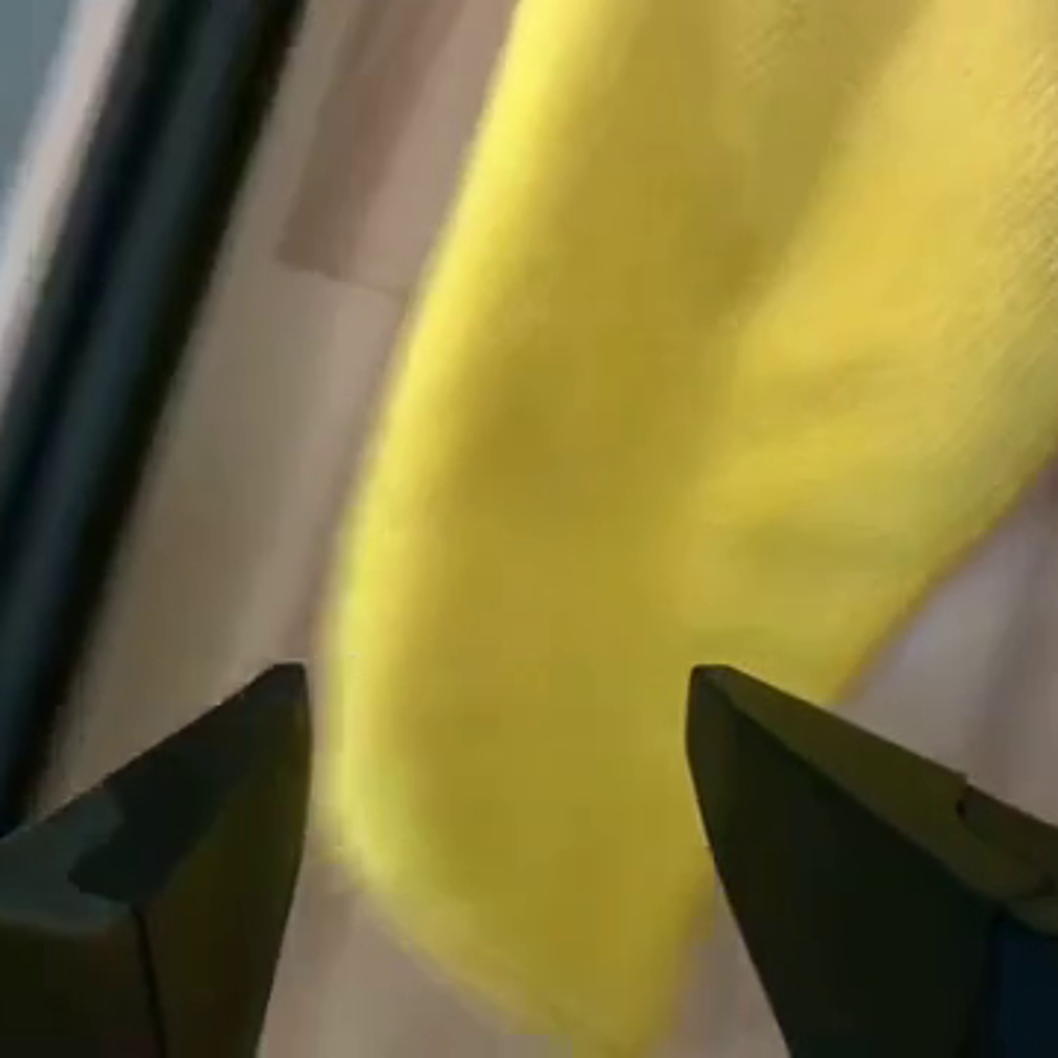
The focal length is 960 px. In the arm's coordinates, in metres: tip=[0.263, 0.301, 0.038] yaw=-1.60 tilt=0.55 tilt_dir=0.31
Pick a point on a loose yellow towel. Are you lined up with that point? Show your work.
Loose yellow towel: pixel (759, 383)
Spot straight below the gripper: (516, 703)
Offset right in the picture ≈ 0.034 m
Offset up in the picture ≈ 0.044 m
Picture right, in the arm's axes = (cos(yaw), sin(yaw)) = (cos(-1.60), sin(-1.60)) = (-0.029, -1.000)
Picture up, in the arm's axes = (-sin(yaw), cos(yaw)) = (1.000, -0.029)
Move = offset right * picture right + offset up * picture up = 0.034 * (-0.029, -1.000) + 0.044 * (1.000, -0.029) = (0.043, -0.035) m
Goal = tip + move = (0.263, 0.301) + (0.043, -0.035) = (0.306, 0.266) m
Length of the move = sqrt(0.043^2 + (-0.035)^2) = 0.055 m
Lined up (within 0.02 m)? 0.055 >= 0.02, so no
